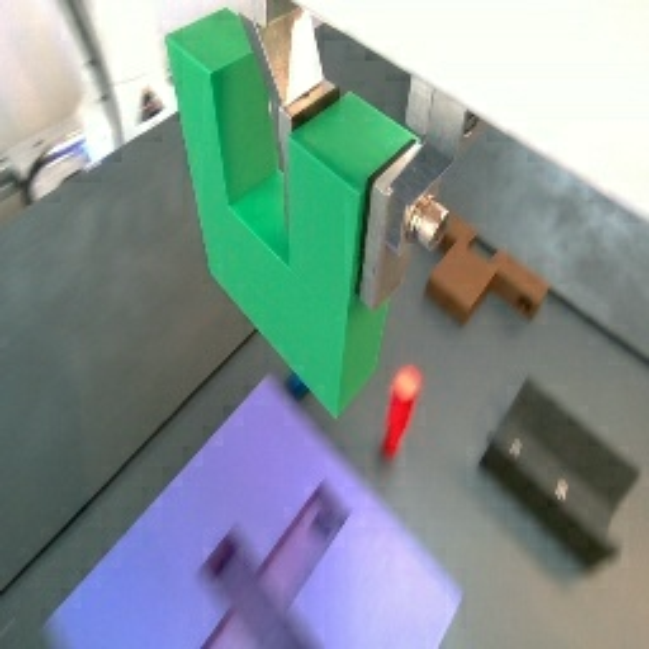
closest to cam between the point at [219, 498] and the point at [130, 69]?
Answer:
The point at [219, 498].
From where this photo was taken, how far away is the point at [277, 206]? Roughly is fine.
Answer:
Approximately 190mm.
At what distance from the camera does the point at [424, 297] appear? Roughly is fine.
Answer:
Approximately 533mm.
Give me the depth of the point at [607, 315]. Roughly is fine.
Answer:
Approximately 502mm.
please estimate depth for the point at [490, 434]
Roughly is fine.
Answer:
Approximately 440mm.
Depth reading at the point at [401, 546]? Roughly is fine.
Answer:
Approximately 332mm.
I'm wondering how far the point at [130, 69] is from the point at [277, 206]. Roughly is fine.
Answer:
Approximately 426mm.
